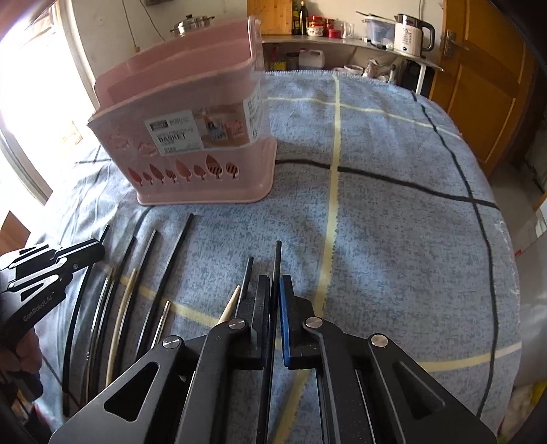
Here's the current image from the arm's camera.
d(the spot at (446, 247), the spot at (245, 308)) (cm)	15.9
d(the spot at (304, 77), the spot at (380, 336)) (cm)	42.4
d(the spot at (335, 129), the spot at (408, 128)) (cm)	11.6
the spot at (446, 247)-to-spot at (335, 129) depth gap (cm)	9.1
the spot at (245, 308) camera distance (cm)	9.1
